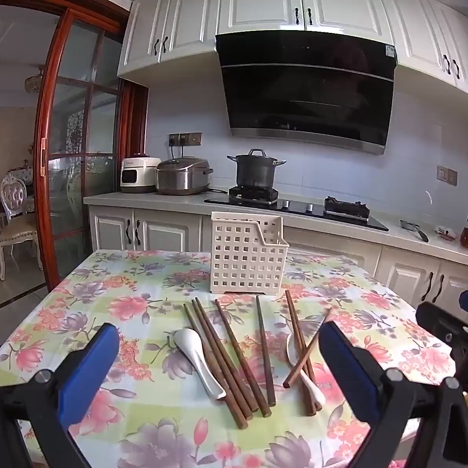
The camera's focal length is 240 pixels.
the black pot near [255, 170] ↔ the basket near [249, 248] distance: 752 mm
the black pot near [255, 170]-the basket closer to camera: the basket
true width of the basket: 141 mm
camera-nearest of the white spoon near [186, 338] and the rice cooker: the white spoon
